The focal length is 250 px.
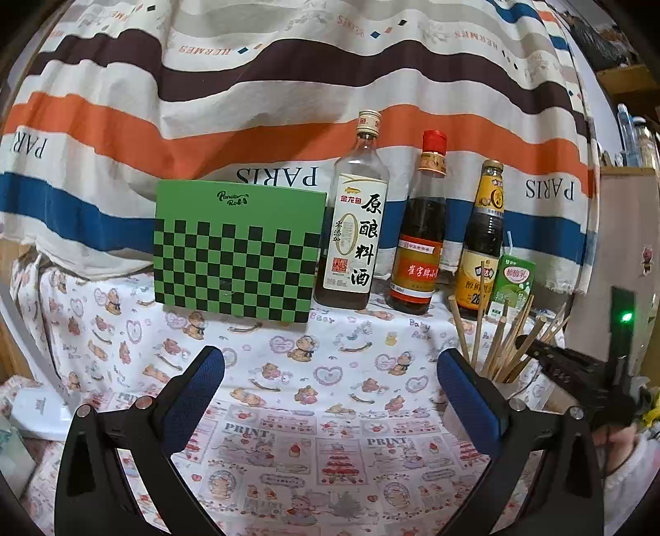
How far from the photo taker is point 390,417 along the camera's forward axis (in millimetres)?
315

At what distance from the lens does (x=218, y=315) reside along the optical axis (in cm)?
26.4

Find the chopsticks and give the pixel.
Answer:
[499, 342]

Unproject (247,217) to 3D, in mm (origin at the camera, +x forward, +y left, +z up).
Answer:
(223, 75, 54)

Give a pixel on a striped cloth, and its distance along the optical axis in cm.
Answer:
(289,82), 25.0 cm

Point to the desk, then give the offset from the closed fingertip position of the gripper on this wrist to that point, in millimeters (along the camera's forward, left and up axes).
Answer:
[330, 433], offset (144, -3, -164)

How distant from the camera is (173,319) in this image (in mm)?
257

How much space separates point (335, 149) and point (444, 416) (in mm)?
435

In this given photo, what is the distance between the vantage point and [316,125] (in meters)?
0.326

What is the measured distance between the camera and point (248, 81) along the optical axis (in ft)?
0.750

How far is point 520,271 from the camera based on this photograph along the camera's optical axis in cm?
32.6

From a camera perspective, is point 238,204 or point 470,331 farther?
point 470,331

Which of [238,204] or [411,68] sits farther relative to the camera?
[411,68]

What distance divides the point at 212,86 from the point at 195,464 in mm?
457

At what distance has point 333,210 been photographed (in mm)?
294

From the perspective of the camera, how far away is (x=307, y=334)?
28.5 centimetres

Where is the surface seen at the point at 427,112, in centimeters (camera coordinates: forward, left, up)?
(31.6, -15.5, 25.5)

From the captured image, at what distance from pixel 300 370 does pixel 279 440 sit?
0.094 metres

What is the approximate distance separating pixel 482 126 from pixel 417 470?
48.0 centimetres

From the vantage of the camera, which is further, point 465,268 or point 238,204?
point 465,268
